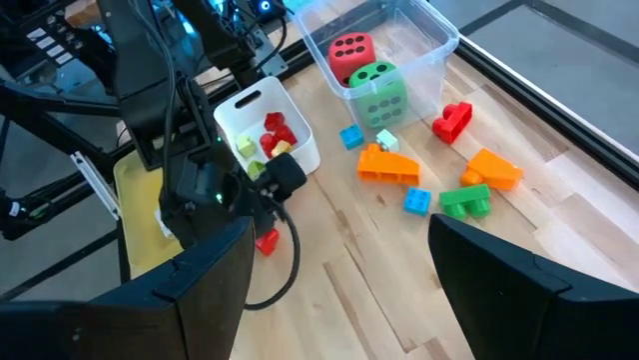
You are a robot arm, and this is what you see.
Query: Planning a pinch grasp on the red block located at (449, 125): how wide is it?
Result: Maybe 4.1 cm.
